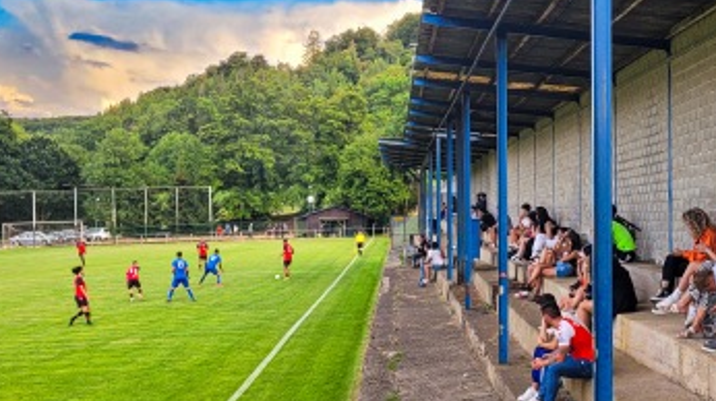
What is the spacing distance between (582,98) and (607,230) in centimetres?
1213

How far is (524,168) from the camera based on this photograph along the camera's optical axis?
24.1 metres

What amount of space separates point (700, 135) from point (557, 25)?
7.83ft

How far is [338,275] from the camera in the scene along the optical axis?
31227 mm

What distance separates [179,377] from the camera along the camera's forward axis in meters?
12.3

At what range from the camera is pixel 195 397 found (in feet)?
35.5

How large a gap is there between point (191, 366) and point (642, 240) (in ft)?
24.1

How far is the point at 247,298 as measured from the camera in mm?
23289

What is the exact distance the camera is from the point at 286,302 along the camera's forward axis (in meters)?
22.0

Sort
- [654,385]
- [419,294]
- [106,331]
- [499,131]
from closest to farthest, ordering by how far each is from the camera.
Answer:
[654,385] → [499,131] → [106,331] → [419,294]

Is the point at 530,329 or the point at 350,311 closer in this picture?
the point at 530,329

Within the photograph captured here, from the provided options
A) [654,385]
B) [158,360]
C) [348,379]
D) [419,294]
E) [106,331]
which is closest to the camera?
[654,385]

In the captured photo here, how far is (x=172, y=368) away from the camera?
42.5ft

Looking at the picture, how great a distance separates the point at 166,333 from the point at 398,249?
2871 centimetres

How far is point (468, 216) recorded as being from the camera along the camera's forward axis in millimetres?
13995

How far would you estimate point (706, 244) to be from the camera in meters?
8.34

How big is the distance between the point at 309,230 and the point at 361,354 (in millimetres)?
64074

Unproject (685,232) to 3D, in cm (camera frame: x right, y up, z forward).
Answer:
(451, -43, 1143)

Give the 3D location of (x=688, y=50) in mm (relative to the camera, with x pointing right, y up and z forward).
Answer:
(4378, 1997, 11154)

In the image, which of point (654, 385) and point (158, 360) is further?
point (158, 360)

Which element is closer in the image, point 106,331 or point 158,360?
point 158,360

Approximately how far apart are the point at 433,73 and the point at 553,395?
8.97m

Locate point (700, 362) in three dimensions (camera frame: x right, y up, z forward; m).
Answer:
(2.59, -1.22, 6.21)
